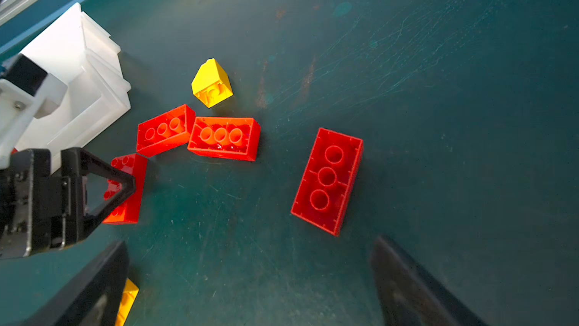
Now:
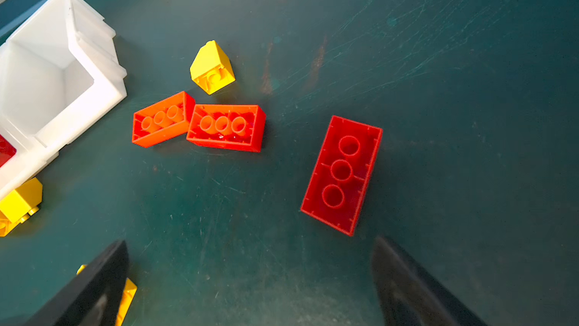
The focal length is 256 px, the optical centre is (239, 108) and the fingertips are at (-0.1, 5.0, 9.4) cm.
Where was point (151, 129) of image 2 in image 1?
[154, 139]
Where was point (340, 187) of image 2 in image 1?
[325, 192]
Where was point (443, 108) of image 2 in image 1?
[417, 121]
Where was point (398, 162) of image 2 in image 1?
[378, 169]
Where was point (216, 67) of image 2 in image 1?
[215, 83]
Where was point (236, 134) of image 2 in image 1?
[233, 144]
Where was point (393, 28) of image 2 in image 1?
[374, 50]
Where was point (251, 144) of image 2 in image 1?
[247, 154]
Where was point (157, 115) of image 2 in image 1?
[160, 127]
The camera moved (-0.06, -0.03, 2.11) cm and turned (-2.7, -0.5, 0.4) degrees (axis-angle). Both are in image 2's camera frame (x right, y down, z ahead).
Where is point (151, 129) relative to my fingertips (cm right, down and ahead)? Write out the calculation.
Same point in image 1: (154, 139)
Lens distortion: small
Corrected for the turn = (154, 139) rotated by (2.7, 0.5, -0.4) degrees = (157, 127)
Disparity in x = 157 - 151 = 6 px, too small to triangulate
Estimated depth ≈ 25.5 cm
Right of the camera = (x - centre x) × depth / focal length = (151 - 239) × 25.5 / 256 = -8.8 cm
Down from the camera = (y - centre y) × depth / focal length = (129 - 108) × 25.5 / 256 = 2.1 cm
Offset = (right, down, depth) - fingertips = (-8.8, 2.1, 25.5) - (-0.1, 5.0, 9.4) = (-8.7, -2.9, 16.1) cm
Between the fingers? no
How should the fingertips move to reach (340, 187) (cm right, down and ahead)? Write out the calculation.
Same point in image 1: (325, 192)
Lens distortion: small
Corrected for the turn = (325, 192) rotated by (2.7, 0.5, -0.4) degrees = (327, 178)
Disparity in x = 327 - 340 = -13 px
Pixels from centre = 327 - 239 = 88 px
Depth = (focal length × move right - pixels from centre × move ahead) / disparity = (256 × (-0.06) - 88 × 2.11) / (-13) = (-15.36 - 185.68) / (-13) = -201.04 / (-13) = 15.5 cm
Right of the camera ≈ 6.1 cm
Down from the camera ≈ 4.5 cm
Offset = (right, down, depth) - fingertips = (6.1, 4.5, 15.5) - (-0.1, 5.0, 9.4) = (6.2, -0.5, 6.1) cm
Between the fingers? no
